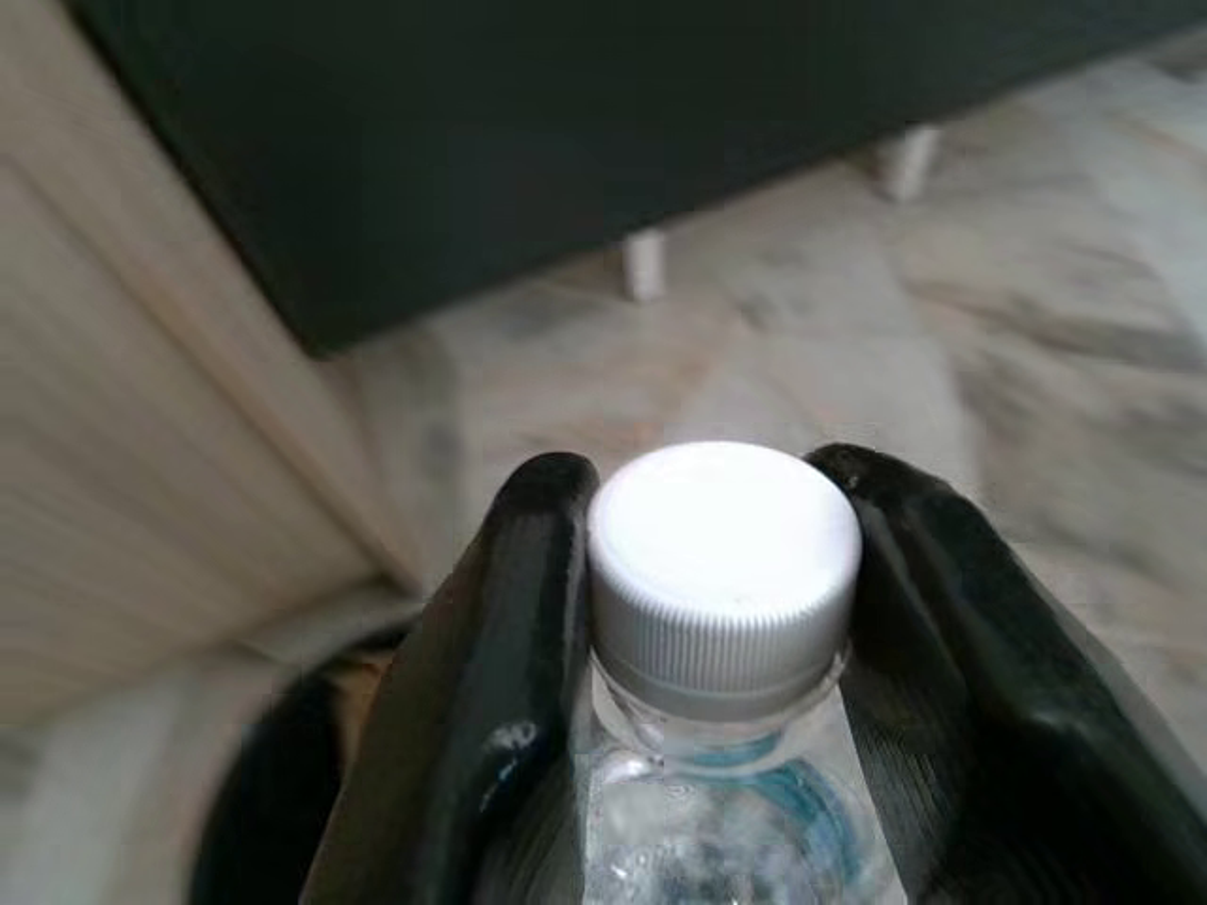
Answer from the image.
Judging by the image, how wide do you think the white cap is? Give it in millimeters. Answer in a sentence.
The real-world width of the white cap is close to 25 millimetres.
